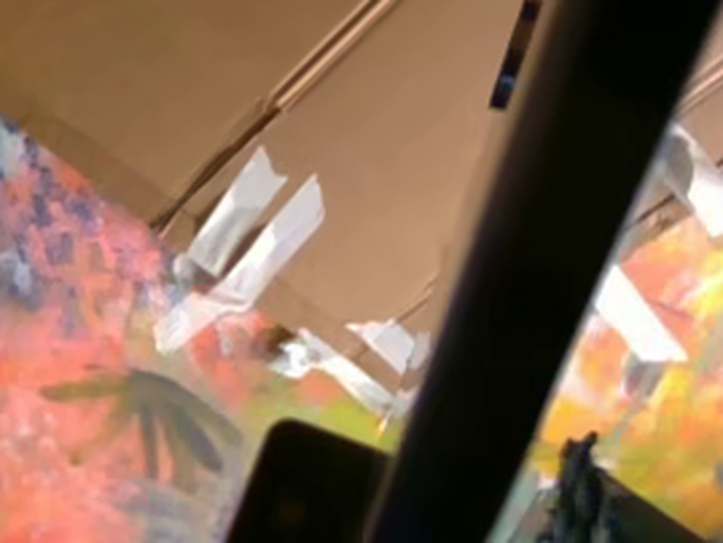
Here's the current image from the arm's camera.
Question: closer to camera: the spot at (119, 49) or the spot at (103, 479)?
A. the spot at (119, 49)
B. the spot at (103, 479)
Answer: A

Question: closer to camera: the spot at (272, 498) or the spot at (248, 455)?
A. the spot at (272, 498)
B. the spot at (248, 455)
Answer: A

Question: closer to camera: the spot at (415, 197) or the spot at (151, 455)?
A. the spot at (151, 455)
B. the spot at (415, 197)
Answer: B

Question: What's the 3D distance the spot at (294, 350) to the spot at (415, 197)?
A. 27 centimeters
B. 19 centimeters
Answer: A

